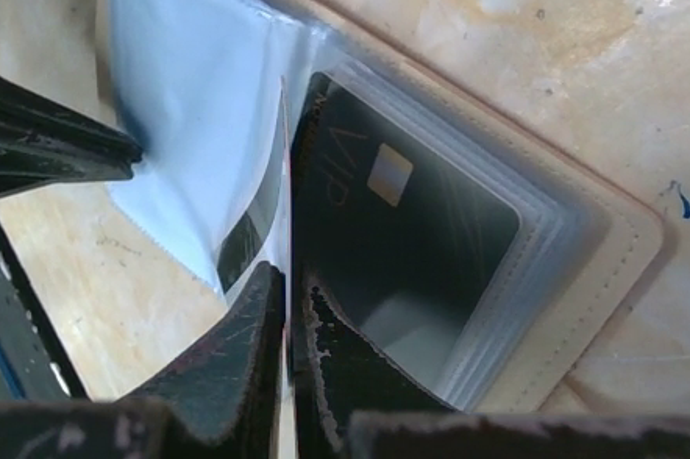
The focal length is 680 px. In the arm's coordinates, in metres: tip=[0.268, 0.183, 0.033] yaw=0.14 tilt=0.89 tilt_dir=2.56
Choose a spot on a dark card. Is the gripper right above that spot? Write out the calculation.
Dark card: at (412, 222)
Going straight down, the gripper lands at: (350, 243)
Offset right in the image: about 0.026 m
Offset up in the image: about 0.017 m
Image right, in the arm's axes = (cos(yaw), sin(yaw)) = (cos(0.14), sin(0.14)) = (0.990, 0.140)
Image up, in the arm's axes = (-sin(yaw), cos(yaw)) = (-0.140, 0.990)
Move = offset right * image right + offset up * image up = 0.026 * (0.990, 0.140) + 0.017 * (-0.140, 0.990) = (0.023, 0.020) m
Target = tip + move = (0.268, 0.183) + (0.023, 0.020) = (0.291, 0.203) m
Length of the move = sqrt(0.023^2 + 0.020^2) = 0.030 m
Lined up (within 0.02 m)? 0.030 >= 0.02, so no
